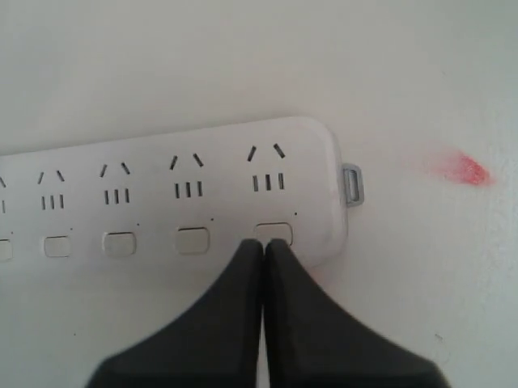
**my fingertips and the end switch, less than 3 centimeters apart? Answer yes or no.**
No

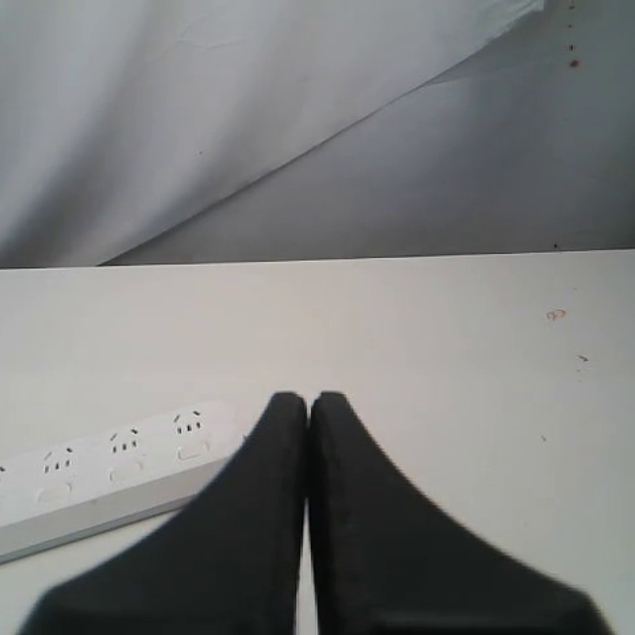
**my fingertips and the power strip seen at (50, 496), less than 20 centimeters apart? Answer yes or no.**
No

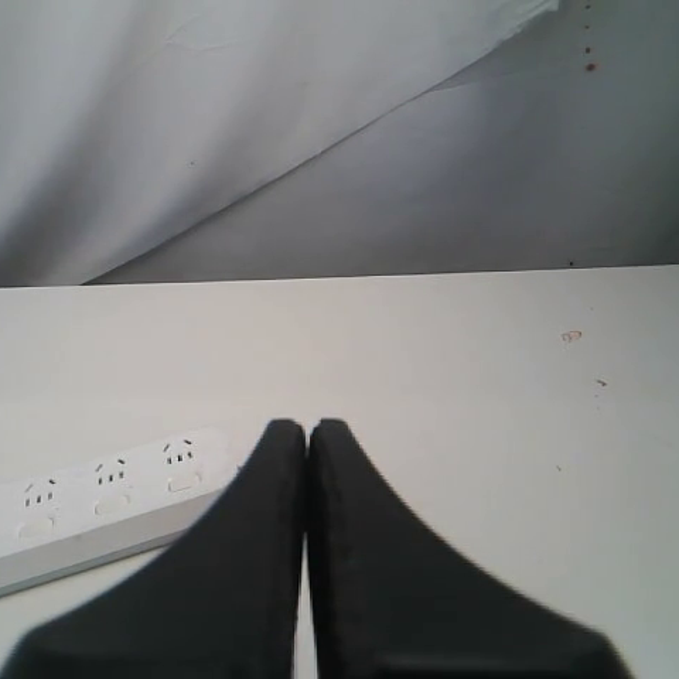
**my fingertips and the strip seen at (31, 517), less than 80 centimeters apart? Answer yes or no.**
Yes

